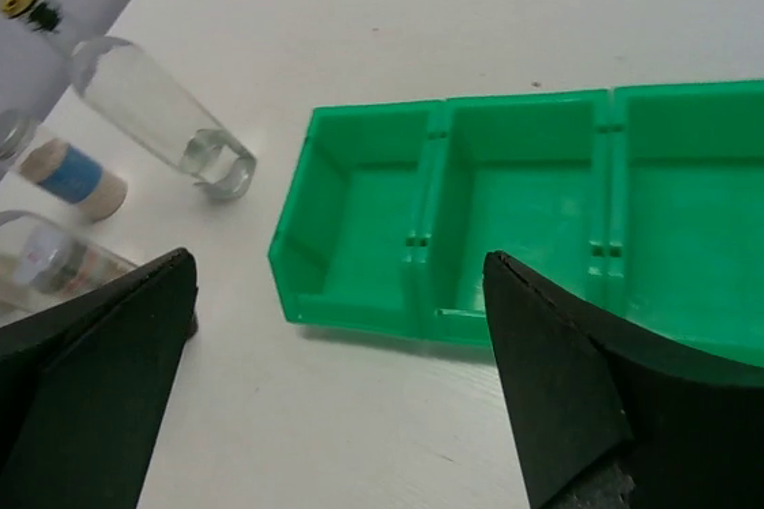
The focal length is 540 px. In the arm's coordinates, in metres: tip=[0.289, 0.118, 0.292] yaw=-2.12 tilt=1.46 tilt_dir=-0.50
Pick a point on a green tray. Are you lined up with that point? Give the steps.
Green tray: pixel (648, 198)
Spot straight below the gripper: (509, 423)
Error right in the picture ≈ 0.125 m
Error up in the picture ≈ 0.149 m
Picture right, in the arm's axes = (cos(yaw), sin(yaw)) = (cos(-2.12), sin(-2.12)) = (-0.522, -0.853)
Picture up, in the arm's axes = (-sin(yaw), cos(yaw)) = (0.853, -0.522)
Move = error right × picture right + error up × picture up = 0.125 × (-0.522, -0.853) + 0.149 × (0.853, -0.522) = (0.062, -0.184) m
Goal = tip + move = (0.289, 0.118) + (0.062, -0.184) = (0.351, -0.066) m
Distance to move = √(0.062² + (-0.184)²) = 0.194 m
Lined up (within 0.02 m)? 0.194 ≥ 0.02, so no
